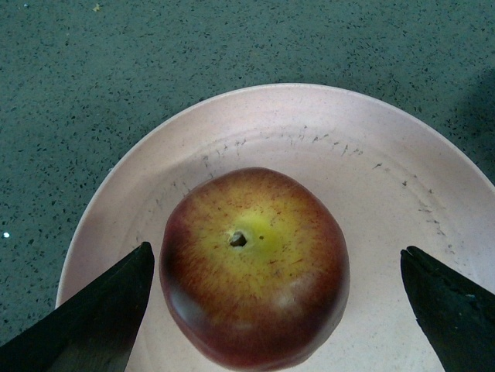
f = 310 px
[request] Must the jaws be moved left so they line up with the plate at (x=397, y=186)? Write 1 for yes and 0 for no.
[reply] 0
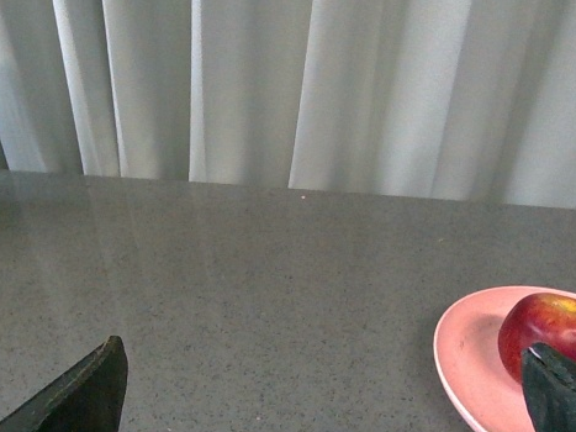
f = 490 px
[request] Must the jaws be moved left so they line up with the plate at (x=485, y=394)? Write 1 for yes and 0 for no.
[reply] 0
